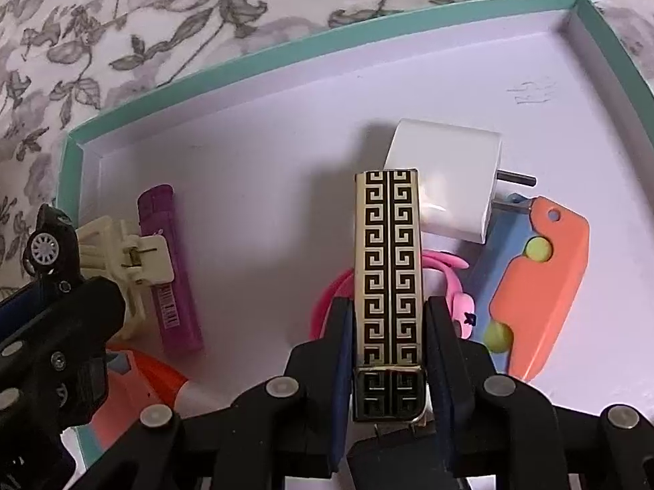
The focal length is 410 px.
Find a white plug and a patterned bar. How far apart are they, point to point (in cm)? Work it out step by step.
White plug: pixel (453, 173), depth ≈ 14.9 cm
Patterned bar: pixel (389, 260), depth ≈ 12.0 cm
Offset in the image plane ≈ 3.7 cm
Depth offset = 14.9 − 12.0 = 2.9 cm
Distance = √(offset in the image plane² + depth offset²) = √(3.7² + 2.9²) = 4.7 cm
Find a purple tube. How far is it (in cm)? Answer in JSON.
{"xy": [181, 316], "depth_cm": 15.8}
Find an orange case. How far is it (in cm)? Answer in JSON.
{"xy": [540, 280], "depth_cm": 14.4}
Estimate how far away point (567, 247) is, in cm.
14.6
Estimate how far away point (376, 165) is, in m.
0.185
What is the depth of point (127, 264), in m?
0.151
